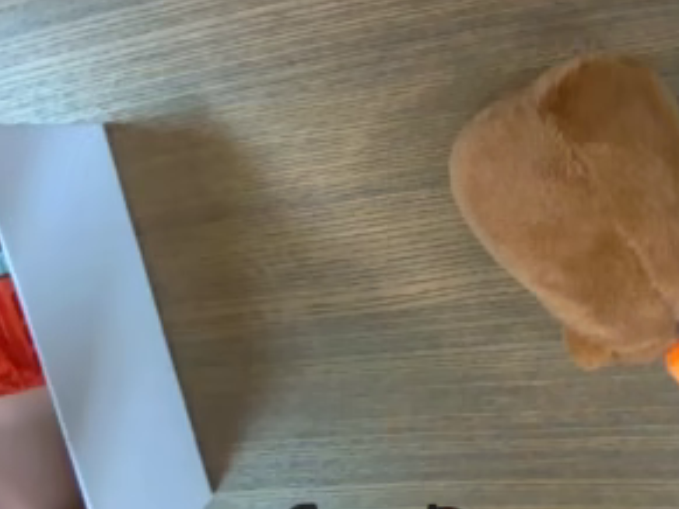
the surface at 250,477 z distance from camera: 37.2 cm
lens-to-surface at 134,92 distance: 35.1 cm
viewer distance to the surface at 141,75: 34.8 cm
closer to viewer the surface at 472,288 vs the surface at 598,309: the surface at 598,309
point-to-point distance the surface at 204,409–the surface at 250,477: 4.0 cm
Distance (the surface at 598,309, the surface at 472,288): 8.5 cm
the surface at 430,330 / the surface at 134,92 distance: 17.3 cm
camera-to-surface at 430,330 distance: 33.7 cm
